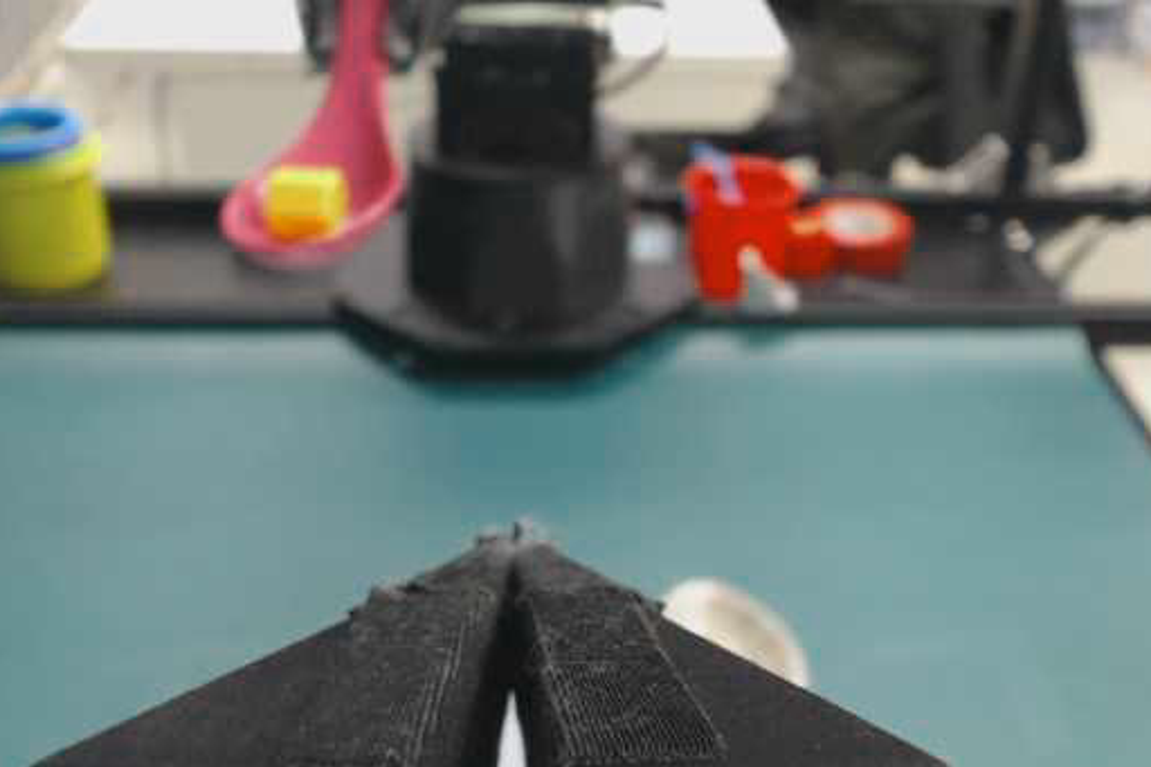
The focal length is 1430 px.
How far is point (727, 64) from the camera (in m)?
1.130
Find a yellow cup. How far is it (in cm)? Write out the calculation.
Location: (34, 194)
Edge pixels: (18, 102), (50, 293)
Size in pixels = √((50 − 18)² + (293 − 102)²) = 194 px
Actual size ≈ 10.1 cm
Depth = focal length × actual size ÷ size in pixels = 1430 × 10.1 ÷ 194 = 74.4 cm
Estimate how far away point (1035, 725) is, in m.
0.513
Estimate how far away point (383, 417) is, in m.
0.660
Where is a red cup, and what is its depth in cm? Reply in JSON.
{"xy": [740, 223], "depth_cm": 76.1}
